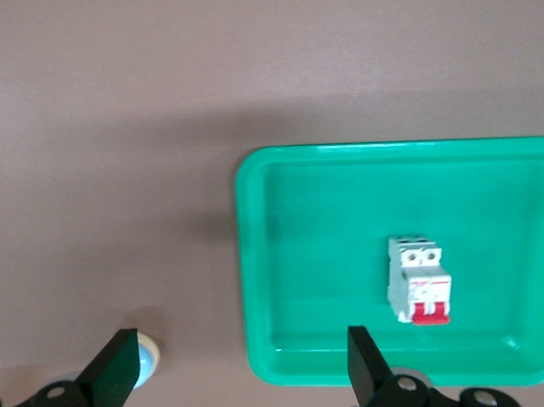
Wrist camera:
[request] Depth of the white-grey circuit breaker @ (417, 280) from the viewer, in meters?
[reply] 0.316
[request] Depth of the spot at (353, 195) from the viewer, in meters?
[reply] 0.360
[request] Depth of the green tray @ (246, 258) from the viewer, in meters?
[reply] 0.354
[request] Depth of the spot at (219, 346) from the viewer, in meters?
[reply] 0.416
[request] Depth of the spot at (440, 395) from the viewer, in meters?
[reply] 0.106
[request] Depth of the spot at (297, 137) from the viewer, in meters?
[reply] 0.347
